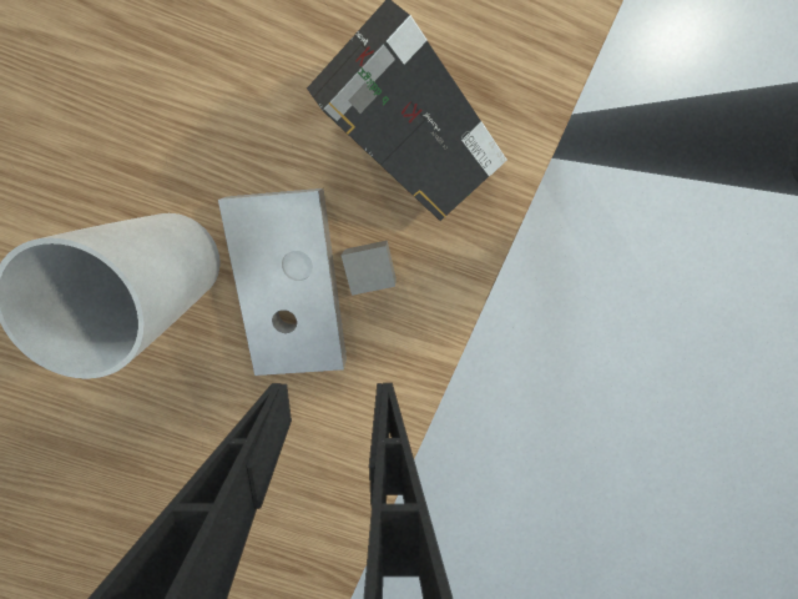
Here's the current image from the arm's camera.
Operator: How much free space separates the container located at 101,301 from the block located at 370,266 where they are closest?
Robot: 4.2 in
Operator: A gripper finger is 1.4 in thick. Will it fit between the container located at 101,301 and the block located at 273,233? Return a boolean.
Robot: False
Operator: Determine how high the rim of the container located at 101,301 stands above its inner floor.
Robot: 5.1 in
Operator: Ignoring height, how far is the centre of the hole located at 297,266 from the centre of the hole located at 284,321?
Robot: 2.0 in
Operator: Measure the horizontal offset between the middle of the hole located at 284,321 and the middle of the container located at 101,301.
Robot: 4.3 in
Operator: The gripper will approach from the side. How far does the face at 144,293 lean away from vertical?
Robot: 0 degrees
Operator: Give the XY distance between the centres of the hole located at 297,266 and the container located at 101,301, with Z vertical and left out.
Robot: 4.4 in
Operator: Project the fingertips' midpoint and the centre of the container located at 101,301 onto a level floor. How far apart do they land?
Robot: 7.2 in
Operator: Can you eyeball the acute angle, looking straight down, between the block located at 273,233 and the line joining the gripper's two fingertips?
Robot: 86 degrees
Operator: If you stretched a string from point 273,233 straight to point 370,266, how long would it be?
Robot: 3.2 in
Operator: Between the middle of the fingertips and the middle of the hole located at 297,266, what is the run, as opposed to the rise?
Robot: 3.0 in
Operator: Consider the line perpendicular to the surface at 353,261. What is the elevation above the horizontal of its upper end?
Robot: 89 degrees
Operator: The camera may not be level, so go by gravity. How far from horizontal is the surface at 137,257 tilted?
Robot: 88 degrees
